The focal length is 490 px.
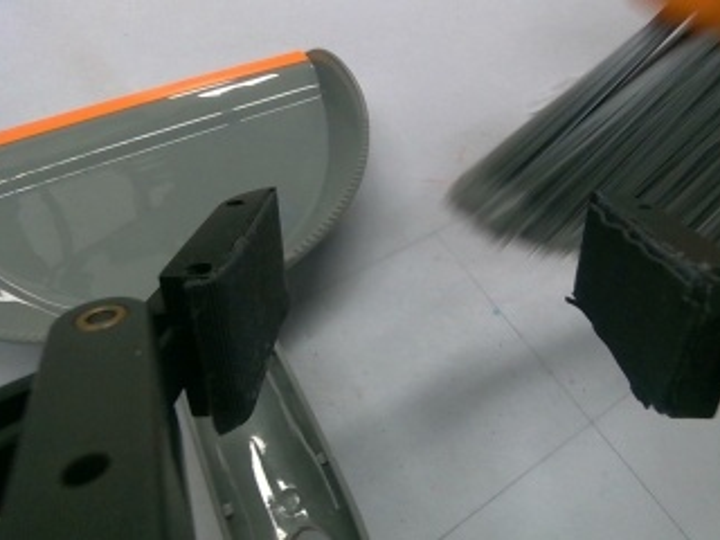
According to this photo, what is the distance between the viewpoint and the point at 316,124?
0.237m

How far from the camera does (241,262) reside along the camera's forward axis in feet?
0.285

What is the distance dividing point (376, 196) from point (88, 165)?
0.418ft

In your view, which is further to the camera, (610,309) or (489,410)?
(489,410)

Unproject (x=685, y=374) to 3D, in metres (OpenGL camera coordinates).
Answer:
(0.054, -0.017, -0.076)

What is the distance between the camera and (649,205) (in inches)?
3.68

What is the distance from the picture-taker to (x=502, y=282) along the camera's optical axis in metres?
0.190

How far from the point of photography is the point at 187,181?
22.0 centimetres

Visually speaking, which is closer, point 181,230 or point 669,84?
point 669,84

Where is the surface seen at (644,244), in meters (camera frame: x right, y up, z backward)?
(0.051, 0.005, -0.083)

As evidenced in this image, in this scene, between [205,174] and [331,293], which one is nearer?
[331,293]

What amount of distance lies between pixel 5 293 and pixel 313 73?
0.165 m

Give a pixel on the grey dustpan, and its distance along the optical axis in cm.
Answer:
(138, 203), 21.4 cm

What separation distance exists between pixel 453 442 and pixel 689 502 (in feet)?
0.251

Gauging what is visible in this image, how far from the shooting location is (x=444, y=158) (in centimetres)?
22.6

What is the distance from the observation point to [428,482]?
0.152 metres

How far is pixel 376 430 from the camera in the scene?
0.161 m

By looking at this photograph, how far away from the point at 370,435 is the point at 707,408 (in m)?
0.103
